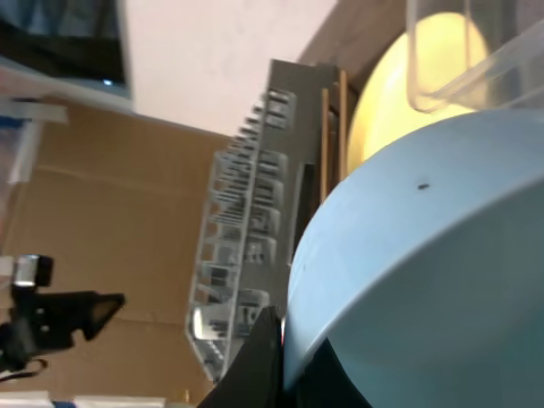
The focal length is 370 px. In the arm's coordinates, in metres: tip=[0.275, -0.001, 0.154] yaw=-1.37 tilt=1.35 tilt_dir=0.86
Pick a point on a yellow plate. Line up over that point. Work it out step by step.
Yellow plate: pixel (388, 119)
Spot straight below the gripper: (530, 348)
Offset right in the picture ≈ -0.151 m
Offset up in the picture ≈ 0.231 m
Picture right, in the arm's axes = (cos(yaw), sin(yaw)) = (cos(-1.37), sin(-1.37)) = (0.199, -0.980)
Picture up, in the arm's axes = (-sin(yaw), cos(yaw)) = (0.980, 0.199)
Move = offset right × picture right + offset up × picture up = -0.151 × (0.199, -0.980) + 0.231 × (0.980, 0.199) = (0.196, 0.194) m
Goal = tip + move = (0.275, -0.001) + (0.196, 0.194) = (0.471, 0.193) m
Length of the move = √(0.196² + 0.194²) = 0.276 m
Lined up already (within 0.02 m)? 0.276 ≥ 0.02, so no
